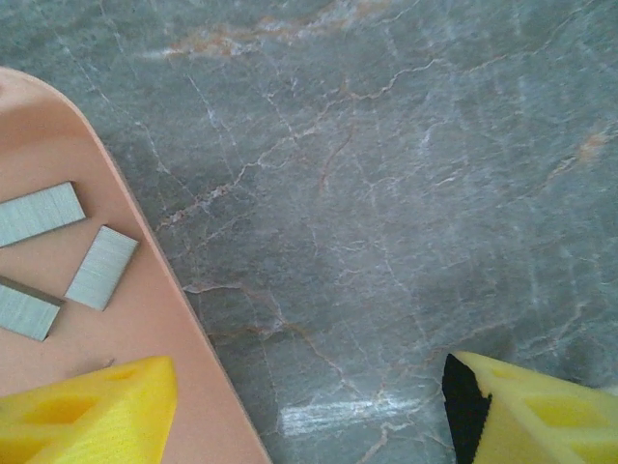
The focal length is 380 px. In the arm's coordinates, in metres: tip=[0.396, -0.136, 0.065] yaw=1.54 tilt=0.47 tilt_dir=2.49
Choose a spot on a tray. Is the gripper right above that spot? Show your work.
Tray: pixel (58, 126)
Going straight down, the gripper lands at: (272, 317)
Offset right in the picture ≈ -0.066 m
Offset up in the picture ≈ 0.067 m
Picture right, in the arm's axes = (cos(yaw), sin(yaw)) = (cos(1.54), sin(1.54)) = (0.031, 1.000)
Picture up, in the arm's axes = (-sin(yaw), cos(yaw)) = (-1.000, 0.031)
Move = offset right × picture right + offset up × picture up = -0.066 × (0.031, 1.000) + 0.067 × (-1.000, 0.031) = (-0.069, -0.064) m
Goal = tip + move = (0.396, -0.136) + (-0.069, -0.064) = (0.327, -0.200) m
Length of the move = √((-0.069)² + (-0.064)²) = 0.094 m
Lined up (within 0.02 m)? 0.094 ≥ 0.02, so no
